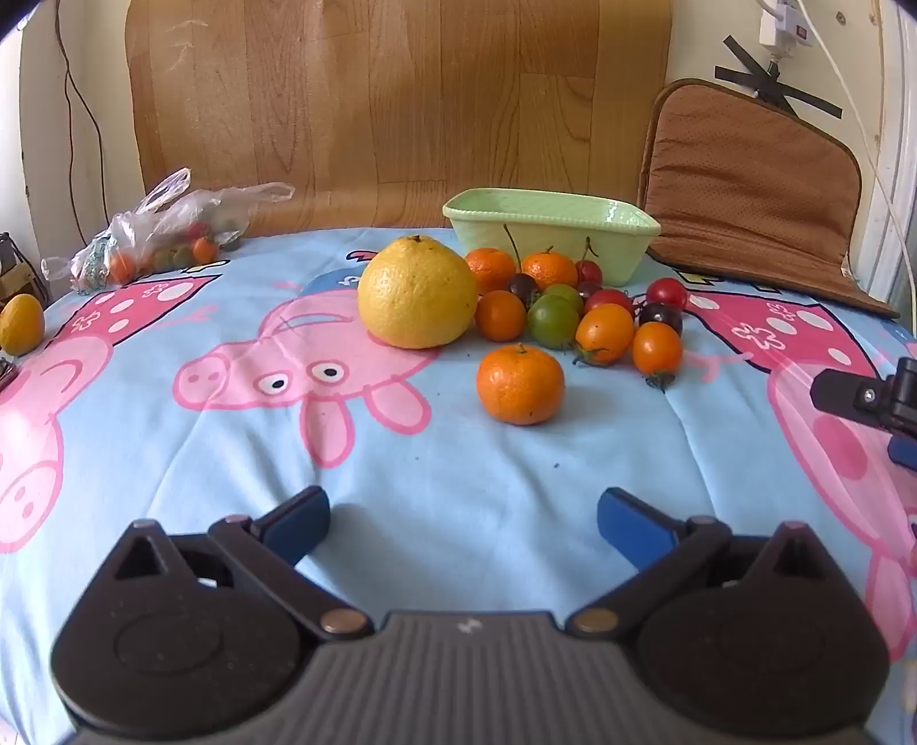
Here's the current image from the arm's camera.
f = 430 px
narrower than 0.8 inches, the orange fruit seen at (520,381)? Answer in JSON.
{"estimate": false}

How far away from the viewer does the wooden board seen at (380,107) sit? I need it in inches. Answer in JSON.
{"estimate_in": 14.2}

